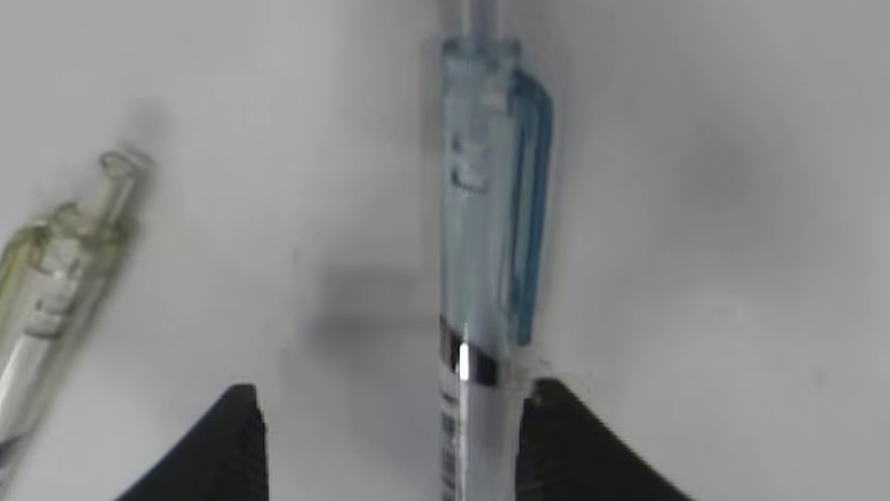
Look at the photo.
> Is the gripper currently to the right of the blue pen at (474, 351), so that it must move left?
No
